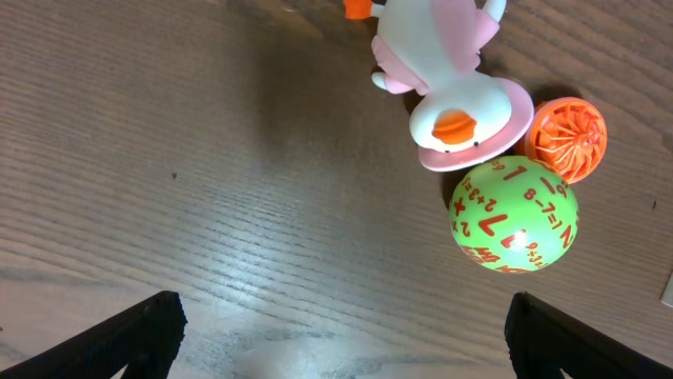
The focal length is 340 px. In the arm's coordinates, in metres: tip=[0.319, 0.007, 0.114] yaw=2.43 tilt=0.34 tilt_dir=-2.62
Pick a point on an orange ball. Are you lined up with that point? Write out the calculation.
Orange ball: pixel (569, 137)
Going straight down, the gripper lands at: (314, 216)
Gap right in the picture ≈ 0.146 m
Gap up in the picture ≈ 0.051 m
Picture right, in the arm's axes = (cos(yaw), sin(yaw)) = (cos(2.43), sin(2.43)) = (-0.757, 0.653)
Picture up, in the arm's axes = (-sin(yaw), cos(yaw)) = (-0.653, -0.757)
Move = gap right × picture right + gap up × picture up = 0.146 × (-0.757, 0.653) + 0.051 × (-0.653, -0.757) = (-0.144, 0.057) m
Target = tip + move = (0.319, 0.007) + (-0.144, 0.057) = (0.175, 0.064) m
Length of the move = √((-0.144)² + 0.057²) = 0.155 m
Lined up (within 0.02 m)? 0.155 ≥ 0.02, so no
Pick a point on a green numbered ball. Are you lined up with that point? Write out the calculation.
Green numbered ball: pixel (513, 215)
Going straight down, the gripper lands at: (314, 216)
Gap right in the picture ≈ 0.094 m
Gap up in the picture ≈ 0.012 m
Picture right, in the arm's axes = (cos(yaw), sin(yaw)) = (cos(2.43), sin(2.43)) = (-0.757, 0.653)
Picture up, in the arm's axes = (-sin(yaw), cos(yaw)) = (-0.653, -0.757)
Move = gap right × picture right + gap up × picture up = 0.094 × (-0.757, 0.653) + 0.012 × (-0.653, -0.757) = (-0.079, 0.052) m
Target = tip + move = (0.319, 0.007) + (-0.079, 0.052) = (0.240, 0.059) m
Length of the move = √((-0.079)² + 0.052²) = 0.095 m
Lined up (within 0.02 m)? 0.095 ≥ 0.02, so no
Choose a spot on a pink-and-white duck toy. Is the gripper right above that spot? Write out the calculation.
Pink-and-white duck toy: pixel (447, 78)
Going straight down, the gripper lands at: (314, 216)
Gap right in the picture ≈ 0.064 m
Gap up in the picture ≈ 0.079 m
Picture right, in the arm's axes = (cos(yaw), sin(yaw)) = (cos(2.43), sin(2.43)) = (-0.757, 0.653)
Picture up, in the arm's axes = (-sin(yaw), cos(yaw)) = (-0.653, -0.757)
Move = gap right × picture right + gap up × picture up = 0.064 × (-0.757, 0.653) + 0.079 × (-0.653, -0.757) = (-0.100, -0.018) m
Target = tip + move = (0.319, 0.007) + (-0.100, -0.018) = (0.219, -0.011) m
Length of the move = √((-0.100)² + (-0.018)²) = 0.102 m
Lined up (within 0.02 m)? 0.102 ≥ 0.02, so no
